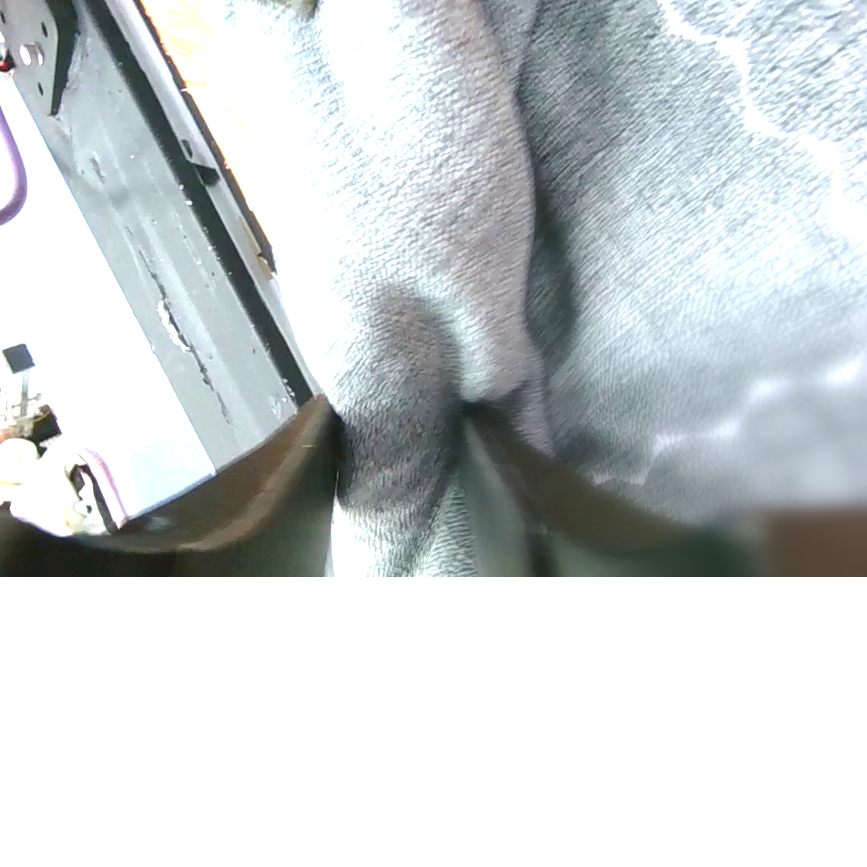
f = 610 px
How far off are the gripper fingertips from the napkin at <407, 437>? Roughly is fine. 0.03 m
